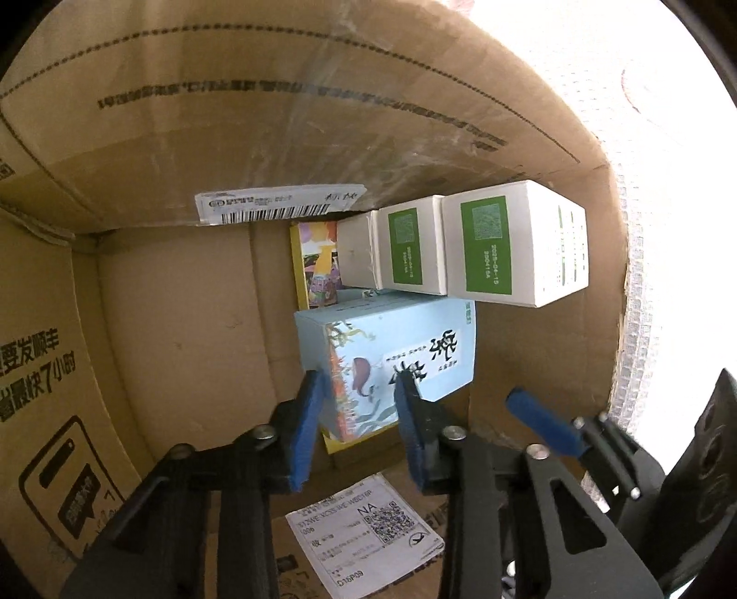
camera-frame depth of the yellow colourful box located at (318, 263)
18.3 centimetres

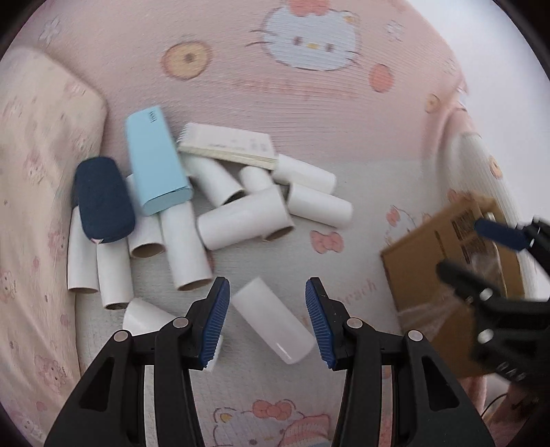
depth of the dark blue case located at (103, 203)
16.2 centimetres

